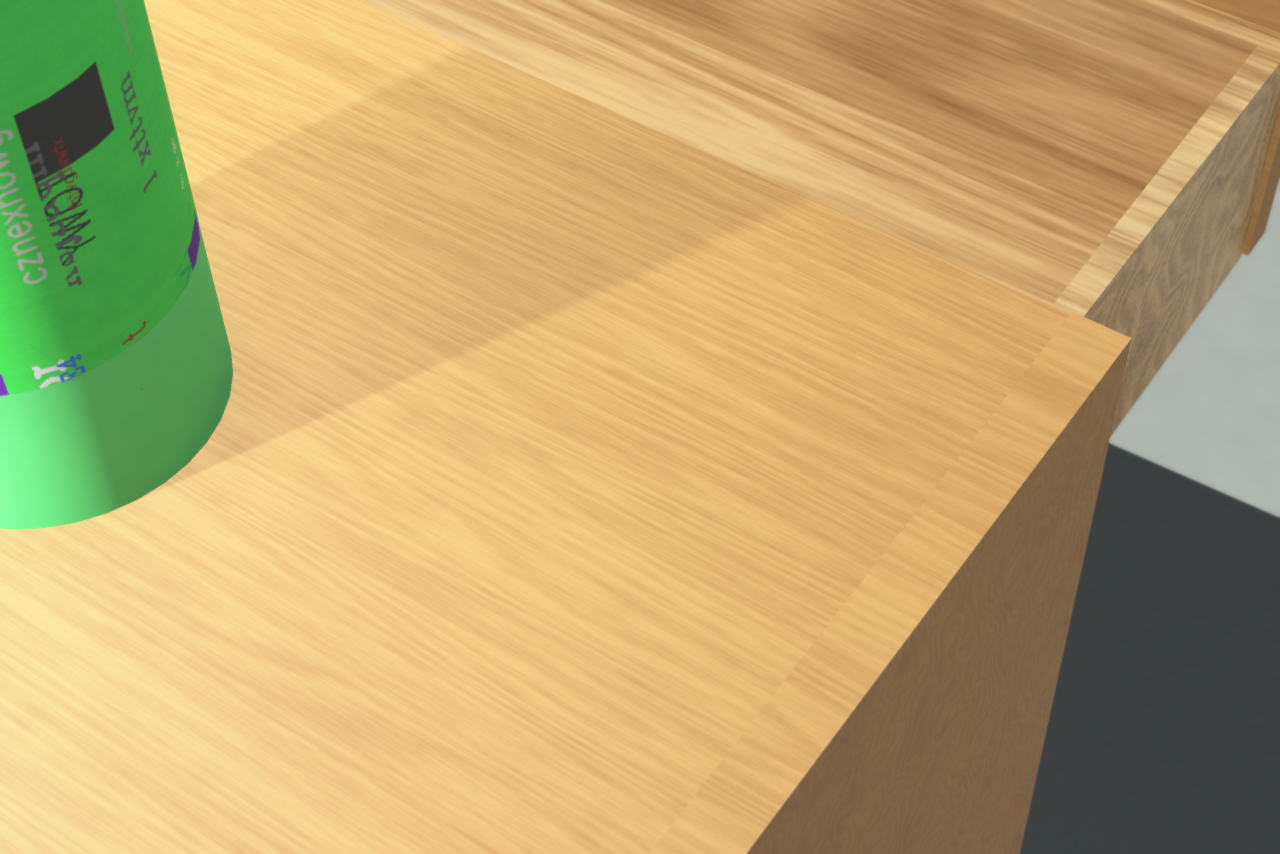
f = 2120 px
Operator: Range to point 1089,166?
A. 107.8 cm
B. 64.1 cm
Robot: B
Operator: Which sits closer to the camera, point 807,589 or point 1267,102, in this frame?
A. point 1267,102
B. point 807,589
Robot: B
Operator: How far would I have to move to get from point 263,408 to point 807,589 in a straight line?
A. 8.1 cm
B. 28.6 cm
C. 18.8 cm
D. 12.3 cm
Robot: D
